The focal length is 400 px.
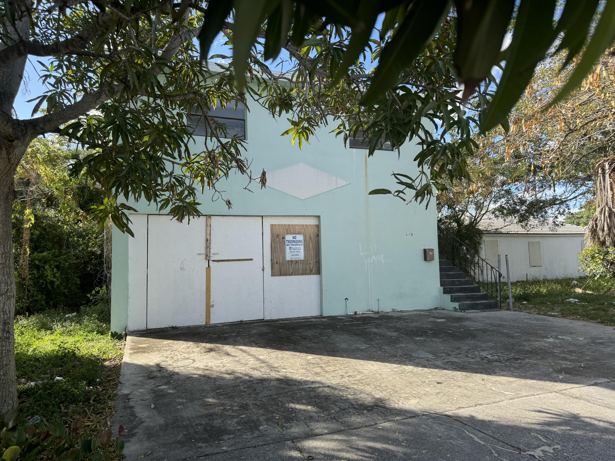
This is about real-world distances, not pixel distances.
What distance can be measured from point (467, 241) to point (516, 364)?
8006 mm

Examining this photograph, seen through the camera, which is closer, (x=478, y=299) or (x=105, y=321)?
(x=105, y=321)

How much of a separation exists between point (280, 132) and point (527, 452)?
660 cm

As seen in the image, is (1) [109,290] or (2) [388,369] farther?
(1) [109,290]

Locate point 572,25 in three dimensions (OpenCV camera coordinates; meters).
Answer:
(0.24, -0.19, 0.36)

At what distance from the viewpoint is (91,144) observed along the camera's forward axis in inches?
111

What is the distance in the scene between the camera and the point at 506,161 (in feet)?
24.0

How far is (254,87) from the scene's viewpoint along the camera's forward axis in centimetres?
794

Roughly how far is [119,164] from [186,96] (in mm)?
1014

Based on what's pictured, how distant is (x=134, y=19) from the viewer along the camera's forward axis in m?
2.15

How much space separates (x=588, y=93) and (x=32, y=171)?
9.97 metres

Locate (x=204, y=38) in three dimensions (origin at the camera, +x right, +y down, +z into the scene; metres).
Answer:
(-0.11, -0.20, 0.41)

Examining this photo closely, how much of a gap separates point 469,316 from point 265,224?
4401 millimetres

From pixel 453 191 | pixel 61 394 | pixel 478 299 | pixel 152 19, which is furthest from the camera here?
pixel 453 191

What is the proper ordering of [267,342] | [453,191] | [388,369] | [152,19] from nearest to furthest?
[152,19] → [388,369] → [267,342] → [453,191]

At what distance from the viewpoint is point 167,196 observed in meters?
4.63

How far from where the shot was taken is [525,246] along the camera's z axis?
53.0 ft

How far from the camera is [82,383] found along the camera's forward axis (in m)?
3.86

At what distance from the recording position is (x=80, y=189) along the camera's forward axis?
8805mm

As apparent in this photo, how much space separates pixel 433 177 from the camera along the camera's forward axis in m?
2.57

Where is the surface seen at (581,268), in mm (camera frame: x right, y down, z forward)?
(7622, 1071, 11047)

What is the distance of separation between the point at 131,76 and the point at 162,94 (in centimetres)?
40

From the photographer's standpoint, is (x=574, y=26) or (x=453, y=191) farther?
(x=453, y=191)
